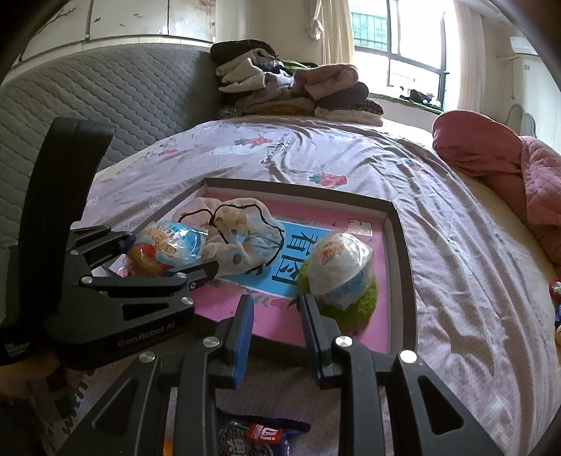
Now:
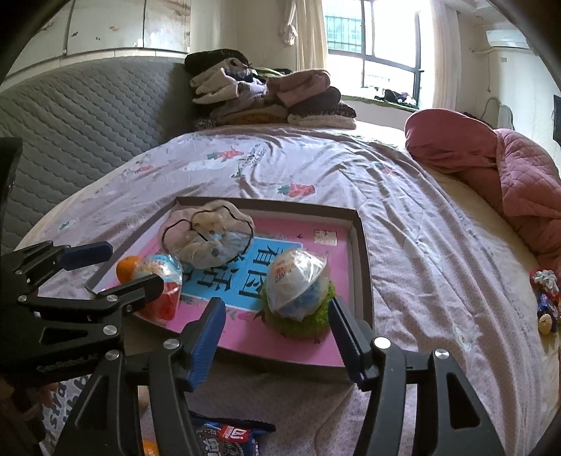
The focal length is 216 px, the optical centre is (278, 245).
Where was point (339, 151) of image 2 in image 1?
[369, 145]
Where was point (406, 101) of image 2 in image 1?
[431, 102]
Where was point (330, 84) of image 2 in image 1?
[358, 80]
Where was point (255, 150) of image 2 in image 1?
[284, 139]
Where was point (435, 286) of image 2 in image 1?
[467, 285]
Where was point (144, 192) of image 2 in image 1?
[168, 173]
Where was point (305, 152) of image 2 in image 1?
[335, 144]
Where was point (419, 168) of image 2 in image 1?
[448, 169]
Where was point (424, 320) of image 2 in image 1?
[457, 318]
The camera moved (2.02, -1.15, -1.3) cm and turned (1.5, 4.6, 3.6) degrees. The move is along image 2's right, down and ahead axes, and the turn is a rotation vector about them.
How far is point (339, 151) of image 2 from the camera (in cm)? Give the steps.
Same point in image 1: (369, 145)
Lens distortion: too large to triangulate
Depth ≈ 58.3 cm
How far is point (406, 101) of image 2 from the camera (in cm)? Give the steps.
Same point in image 1: (431, 102)
Lens distortion: too large to triangulate
Depth ≈ 207.2 cm
